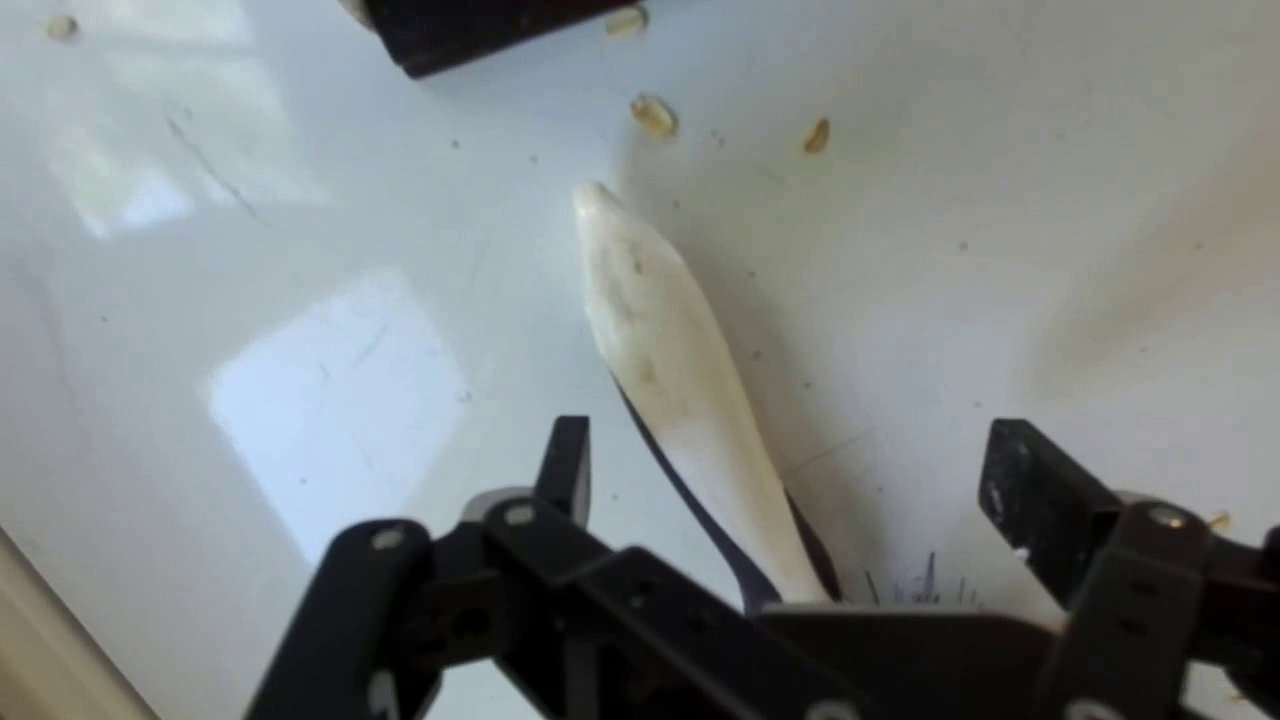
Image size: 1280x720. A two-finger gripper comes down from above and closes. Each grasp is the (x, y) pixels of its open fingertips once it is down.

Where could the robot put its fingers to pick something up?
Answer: [[617, 454], [796, 384]]

